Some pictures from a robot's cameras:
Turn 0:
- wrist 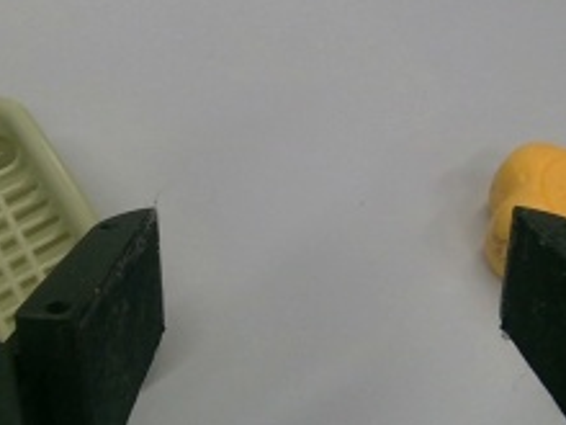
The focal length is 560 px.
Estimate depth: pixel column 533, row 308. 0.091 m
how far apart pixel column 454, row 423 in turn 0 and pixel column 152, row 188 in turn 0 0.143 m
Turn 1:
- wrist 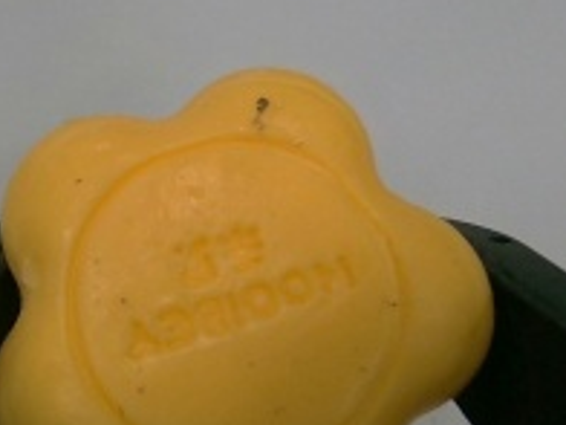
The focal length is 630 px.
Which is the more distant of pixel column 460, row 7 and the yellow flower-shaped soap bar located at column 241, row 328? pixel column 460, row 7
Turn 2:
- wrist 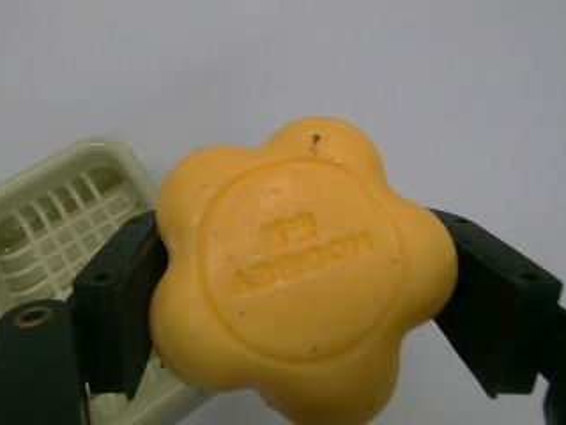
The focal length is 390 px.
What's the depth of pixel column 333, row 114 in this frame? 0.229 m
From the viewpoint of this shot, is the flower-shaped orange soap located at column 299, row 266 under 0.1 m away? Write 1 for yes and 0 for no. 1
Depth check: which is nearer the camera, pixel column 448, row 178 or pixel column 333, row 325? pixel column 333, row 325
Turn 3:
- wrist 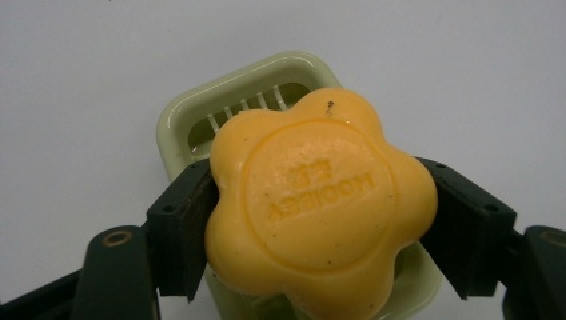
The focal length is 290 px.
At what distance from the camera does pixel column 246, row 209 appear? 0.067 m
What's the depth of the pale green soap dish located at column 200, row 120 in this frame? 0.139 m
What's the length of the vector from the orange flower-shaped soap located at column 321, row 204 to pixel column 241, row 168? 0.021 m
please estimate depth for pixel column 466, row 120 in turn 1 0.198 m
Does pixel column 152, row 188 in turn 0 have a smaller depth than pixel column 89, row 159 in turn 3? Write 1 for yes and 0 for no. 0
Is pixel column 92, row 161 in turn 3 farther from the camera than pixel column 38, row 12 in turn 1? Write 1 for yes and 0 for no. 0
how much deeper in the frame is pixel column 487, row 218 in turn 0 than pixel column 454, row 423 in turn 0 0.047 m
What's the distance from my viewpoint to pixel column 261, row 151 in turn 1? 0.072 m
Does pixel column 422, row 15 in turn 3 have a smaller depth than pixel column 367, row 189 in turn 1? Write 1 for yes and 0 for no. 0
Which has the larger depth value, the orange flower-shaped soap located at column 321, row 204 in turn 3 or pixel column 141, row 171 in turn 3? pixel column 141, row 171 in turn 3
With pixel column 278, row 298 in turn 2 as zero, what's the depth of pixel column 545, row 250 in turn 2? 0.139 m
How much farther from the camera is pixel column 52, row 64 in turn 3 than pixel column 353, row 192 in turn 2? 0.104 m
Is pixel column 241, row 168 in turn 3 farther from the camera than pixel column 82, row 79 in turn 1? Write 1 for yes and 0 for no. 0
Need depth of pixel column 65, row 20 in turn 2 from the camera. 0.243 m
